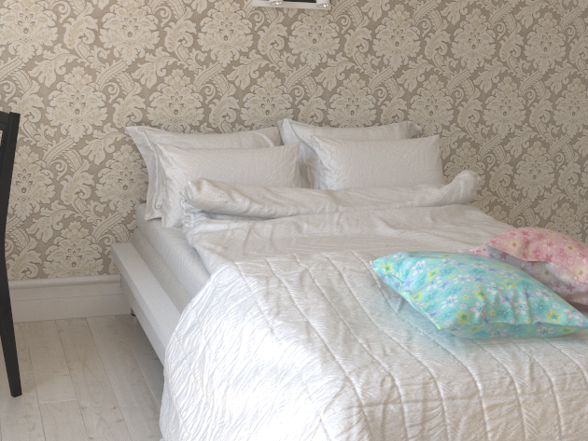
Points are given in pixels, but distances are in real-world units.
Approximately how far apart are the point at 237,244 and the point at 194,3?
3.46 feet

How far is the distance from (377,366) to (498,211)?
228 cm

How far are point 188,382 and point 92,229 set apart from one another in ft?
4.17

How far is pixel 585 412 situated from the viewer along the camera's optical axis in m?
1.69

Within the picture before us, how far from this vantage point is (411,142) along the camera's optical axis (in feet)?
10.5

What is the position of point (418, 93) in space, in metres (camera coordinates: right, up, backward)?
(0.53, 0.53, -3.46)

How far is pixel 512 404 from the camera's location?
1643 mm

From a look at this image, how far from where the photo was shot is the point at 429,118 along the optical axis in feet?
11.5

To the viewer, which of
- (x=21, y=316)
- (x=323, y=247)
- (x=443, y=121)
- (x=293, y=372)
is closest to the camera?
(x=293, y=372)

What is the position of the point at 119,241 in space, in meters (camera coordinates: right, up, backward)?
(-0.66, -0.08, -3.14)

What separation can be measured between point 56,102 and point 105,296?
0.76 meters

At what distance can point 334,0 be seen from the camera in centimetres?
322

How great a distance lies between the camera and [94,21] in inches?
114

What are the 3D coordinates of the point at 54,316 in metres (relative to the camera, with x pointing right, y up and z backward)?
(-0.89, -0.36, -3.10)

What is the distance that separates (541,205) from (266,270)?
2.16 meters

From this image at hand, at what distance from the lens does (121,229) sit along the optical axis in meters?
3.13

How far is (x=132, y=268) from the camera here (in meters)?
2.85

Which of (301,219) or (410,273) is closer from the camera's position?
(410,273)

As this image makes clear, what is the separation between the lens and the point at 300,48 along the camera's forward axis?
322 centimetres

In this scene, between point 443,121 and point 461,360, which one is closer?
point 461,360

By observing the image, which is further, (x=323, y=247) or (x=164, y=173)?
(x=164, y=173)

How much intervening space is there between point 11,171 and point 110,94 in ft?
2.51

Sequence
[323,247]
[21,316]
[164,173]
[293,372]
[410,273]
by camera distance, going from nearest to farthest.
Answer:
[293,372], [410,273], [323,247], [164,173], [21,316]
